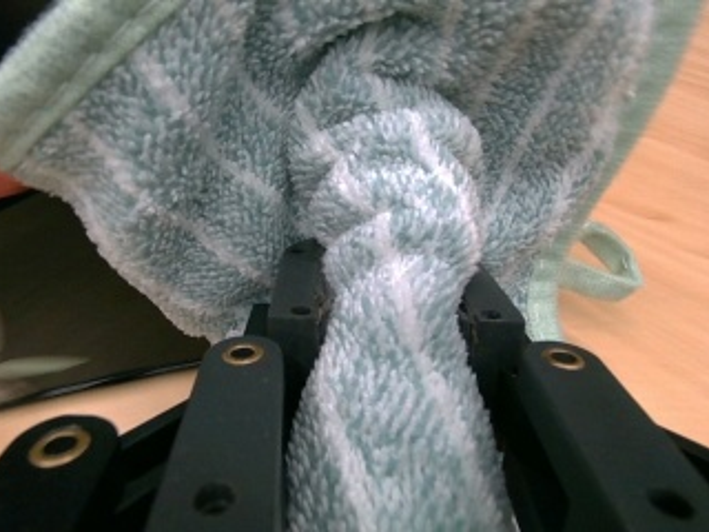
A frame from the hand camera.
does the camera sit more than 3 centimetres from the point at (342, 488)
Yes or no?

yes

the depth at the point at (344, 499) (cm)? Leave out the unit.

6.1

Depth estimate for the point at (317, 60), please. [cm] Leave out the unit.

8.8

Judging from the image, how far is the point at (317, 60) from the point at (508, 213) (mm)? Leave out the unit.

54

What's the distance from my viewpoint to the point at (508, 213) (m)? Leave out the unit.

0.112

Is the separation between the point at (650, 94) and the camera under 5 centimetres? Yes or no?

no

